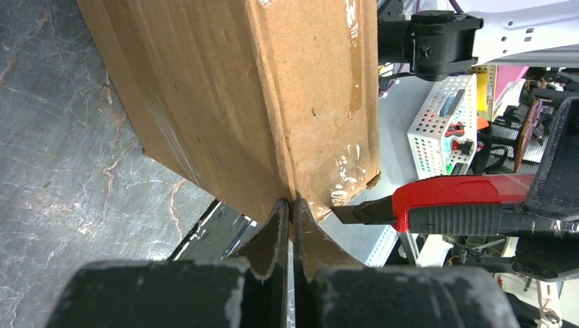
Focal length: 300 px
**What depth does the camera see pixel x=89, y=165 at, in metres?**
~0.240 metres

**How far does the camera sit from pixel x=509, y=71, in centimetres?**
~81.1 centimetres

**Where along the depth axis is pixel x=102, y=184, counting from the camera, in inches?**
~9.8 inches

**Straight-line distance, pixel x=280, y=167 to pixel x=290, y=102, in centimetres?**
~2.7 centimetres

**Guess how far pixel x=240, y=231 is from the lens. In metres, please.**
~0.381 metres

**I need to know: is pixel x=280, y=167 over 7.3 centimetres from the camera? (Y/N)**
Y

